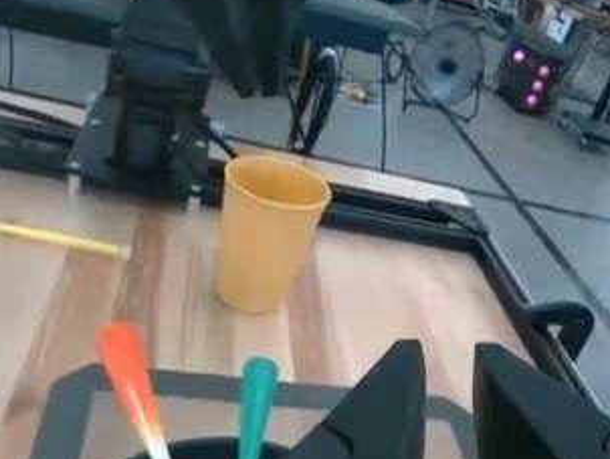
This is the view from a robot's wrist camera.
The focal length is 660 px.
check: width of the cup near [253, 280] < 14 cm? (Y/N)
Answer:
Y.
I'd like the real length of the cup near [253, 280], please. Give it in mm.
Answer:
121 mm.
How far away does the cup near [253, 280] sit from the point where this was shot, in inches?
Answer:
20 in.
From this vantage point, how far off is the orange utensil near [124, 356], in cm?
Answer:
29 cm.
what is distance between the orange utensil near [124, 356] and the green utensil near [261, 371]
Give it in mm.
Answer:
63 mm.
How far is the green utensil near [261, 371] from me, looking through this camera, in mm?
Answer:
315 mm.
